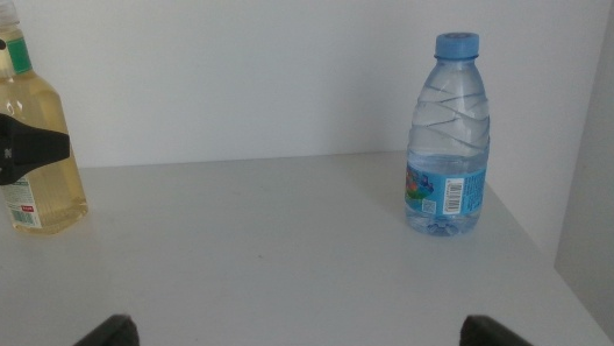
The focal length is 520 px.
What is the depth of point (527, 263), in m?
0.429
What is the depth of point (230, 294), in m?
0.413
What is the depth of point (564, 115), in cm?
60.6
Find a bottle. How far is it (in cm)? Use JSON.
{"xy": [449, 133], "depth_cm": 42.0}
